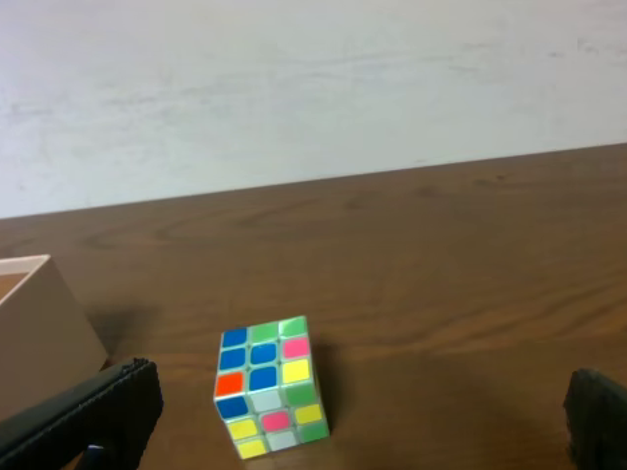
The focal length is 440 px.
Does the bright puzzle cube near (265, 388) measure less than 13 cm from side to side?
yes
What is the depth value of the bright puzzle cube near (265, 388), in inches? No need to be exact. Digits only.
9
